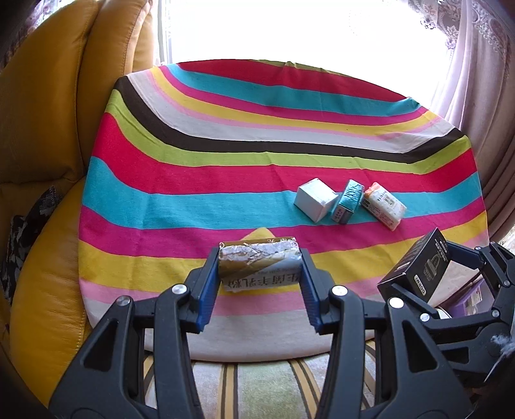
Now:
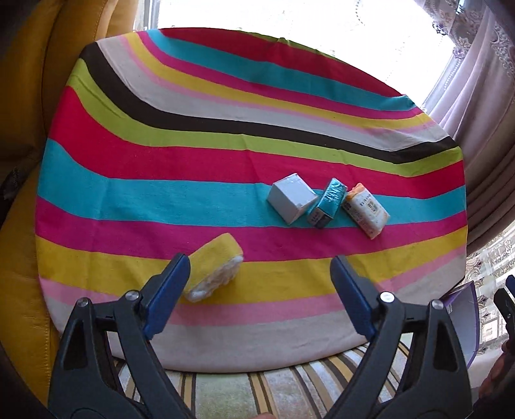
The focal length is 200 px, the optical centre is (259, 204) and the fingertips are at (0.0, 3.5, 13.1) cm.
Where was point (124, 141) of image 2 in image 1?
[161, 162]
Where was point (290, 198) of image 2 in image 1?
[314, 197]
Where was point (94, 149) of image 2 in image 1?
[134, 169]
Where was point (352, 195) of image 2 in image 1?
[369, 193]
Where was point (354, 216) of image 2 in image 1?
[373, 211]
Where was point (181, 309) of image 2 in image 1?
[222, 299]
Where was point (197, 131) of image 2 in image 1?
[226, 152]
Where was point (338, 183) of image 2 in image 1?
[355, 184]
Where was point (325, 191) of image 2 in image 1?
[344, 190]
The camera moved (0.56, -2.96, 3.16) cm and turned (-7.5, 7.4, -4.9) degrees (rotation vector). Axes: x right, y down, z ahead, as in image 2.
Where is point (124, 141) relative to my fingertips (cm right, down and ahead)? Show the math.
Match in image 1: (161, 162)
Lens distortion: too large to triangulate
Depth ≈ 24.0 cm
Right of the camera ≈ -20.5 cm
Down from the camera ≈ -9.6 cm
From the fingertips = (right, down, depth) − fingertips = (-20.5, -9.6, 24.0) − (0.0, 3.5, 13.1) = (-20.5, -13.1, 10.9) cm
Between the fingers? no
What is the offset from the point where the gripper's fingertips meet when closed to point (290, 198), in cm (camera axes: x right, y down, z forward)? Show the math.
Match in image 1: (314, 197)
Lens distortion: small
With the camera's turn undone = (314, 197) rotated by (7.5, -7.4, 4.9) degrees = (289, 175)
Parallax in y = 175 − 198 = -23 px
Pixels from centre = 175 − 204 = -29 px
Depth = (focal length × move down − pixels from centre × move ahead) / parallax = (200 × (-2.96) − (-29) × 3.16) / (-23) = (-592 − (-91.64)) / (-23) = -500.36 / (-23) = 21.8 cm
Right of the camera = (x − centre x) × depth / focal length = (290 − 259) × 21.8 / 200 = 3.4 cm
Down from the camera = (y − centre y) × depth / focal length = (198 − 204) × 21.8 / 200 = -0.7 cm
From the fingertips = (right, down, depth) − fingertips = (3.4, -0.7, 21.8) − (0.0, 3.5, 13.1) = (3.4, -4.2, 8.7) cm
Between the fingers? no
